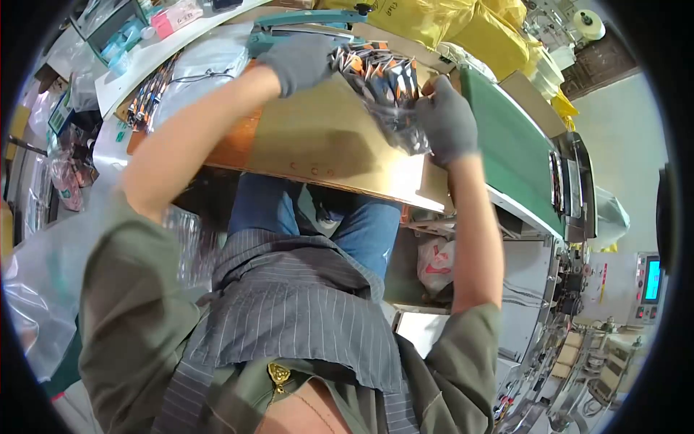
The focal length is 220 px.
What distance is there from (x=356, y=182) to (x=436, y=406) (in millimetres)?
444

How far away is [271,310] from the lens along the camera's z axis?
0.625 feet

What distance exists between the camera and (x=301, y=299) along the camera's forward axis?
8.33 inches

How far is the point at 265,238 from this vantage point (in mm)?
447

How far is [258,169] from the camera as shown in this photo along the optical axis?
46.0 cm

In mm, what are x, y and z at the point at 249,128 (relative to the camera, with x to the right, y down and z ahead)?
(-199, -207, 448)

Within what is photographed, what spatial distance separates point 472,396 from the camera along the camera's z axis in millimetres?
134

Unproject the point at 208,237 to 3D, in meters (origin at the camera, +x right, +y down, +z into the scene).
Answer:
(-0.471, 0.066, 0.719)

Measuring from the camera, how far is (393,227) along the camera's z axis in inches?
21.14

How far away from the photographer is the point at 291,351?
14.4cm

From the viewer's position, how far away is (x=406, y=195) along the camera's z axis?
0.508 m

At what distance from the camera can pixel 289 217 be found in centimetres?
51.7

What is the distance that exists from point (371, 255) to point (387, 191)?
0.157 metres

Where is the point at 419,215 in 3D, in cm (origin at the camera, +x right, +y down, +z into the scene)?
(37.5, -1.9, 95.0)

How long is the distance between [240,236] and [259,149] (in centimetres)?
19.5
